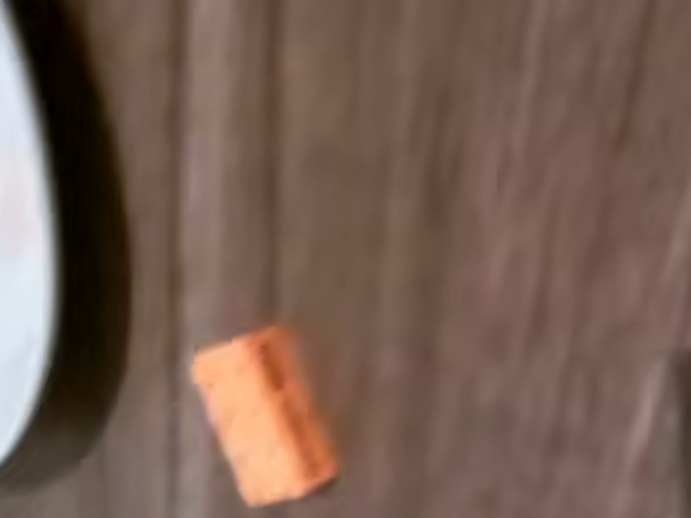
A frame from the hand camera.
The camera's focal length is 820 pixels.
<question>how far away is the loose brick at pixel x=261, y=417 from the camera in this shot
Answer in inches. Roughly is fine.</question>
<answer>7 in</answer>
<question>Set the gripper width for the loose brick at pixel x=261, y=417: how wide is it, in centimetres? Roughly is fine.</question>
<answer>2 cm</answer>
